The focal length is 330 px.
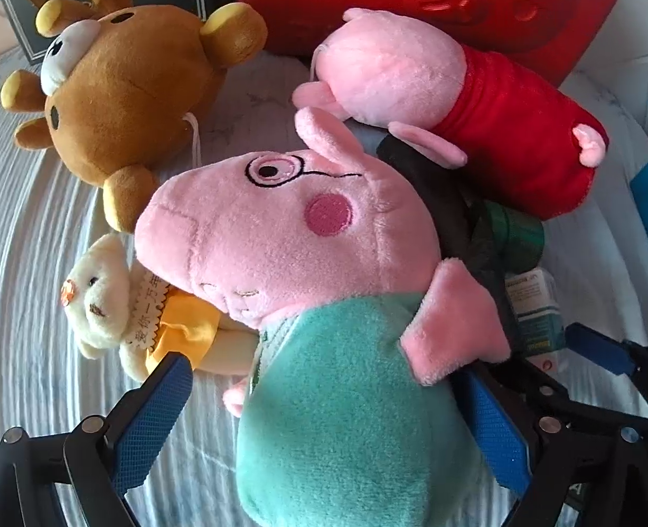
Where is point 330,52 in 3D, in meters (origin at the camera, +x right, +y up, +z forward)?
(0.004, 0.114, 0.150)

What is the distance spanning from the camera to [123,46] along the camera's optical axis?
0.11 metres

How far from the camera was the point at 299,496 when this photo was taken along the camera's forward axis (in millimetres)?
72

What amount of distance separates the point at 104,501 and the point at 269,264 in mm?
85

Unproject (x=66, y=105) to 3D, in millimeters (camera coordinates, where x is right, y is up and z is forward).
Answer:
(-134, 82, 115)

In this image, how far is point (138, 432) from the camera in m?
0.07

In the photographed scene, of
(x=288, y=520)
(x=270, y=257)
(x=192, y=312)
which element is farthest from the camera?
(x=192, y=312)

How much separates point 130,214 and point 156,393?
10.7cm

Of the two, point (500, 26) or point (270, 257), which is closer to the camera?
point (270, 257)

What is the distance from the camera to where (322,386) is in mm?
86

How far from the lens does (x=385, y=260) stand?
0.352 feet

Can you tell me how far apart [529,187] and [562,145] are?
0.109 ft

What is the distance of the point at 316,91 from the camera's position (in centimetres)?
16.2

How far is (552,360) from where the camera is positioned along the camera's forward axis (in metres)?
0.14

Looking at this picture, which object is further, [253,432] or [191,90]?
[191,90]

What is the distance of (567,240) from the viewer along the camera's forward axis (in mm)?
207

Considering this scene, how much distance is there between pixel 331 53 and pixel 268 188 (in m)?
0.10

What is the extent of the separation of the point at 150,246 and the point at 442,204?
13.8cm

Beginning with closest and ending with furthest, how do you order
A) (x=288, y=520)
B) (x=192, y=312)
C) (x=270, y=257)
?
(x=288, y=520) < (x=270, y=257) < (x=192, y=312)

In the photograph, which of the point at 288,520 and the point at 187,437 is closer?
the point at 288,520

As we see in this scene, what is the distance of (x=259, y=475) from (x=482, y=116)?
0.18m

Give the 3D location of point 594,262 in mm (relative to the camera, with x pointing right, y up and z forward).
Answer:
(224, 0, 201)

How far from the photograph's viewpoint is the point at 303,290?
10.4 centimetres
